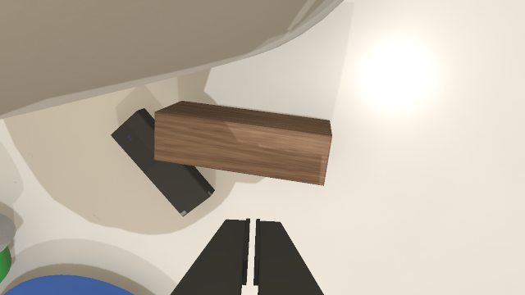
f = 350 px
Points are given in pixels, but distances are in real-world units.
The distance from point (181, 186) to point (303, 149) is 0.098 m.
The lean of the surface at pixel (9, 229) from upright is 0°.
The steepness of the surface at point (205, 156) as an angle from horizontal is 0°.
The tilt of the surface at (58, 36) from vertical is 0°.
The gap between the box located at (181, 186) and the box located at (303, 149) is 0.004 m.
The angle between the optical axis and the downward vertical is 18°.
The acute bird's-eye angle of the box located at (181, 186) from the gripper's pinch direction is 48°.
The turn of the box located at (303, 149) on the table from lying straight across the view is 6°.
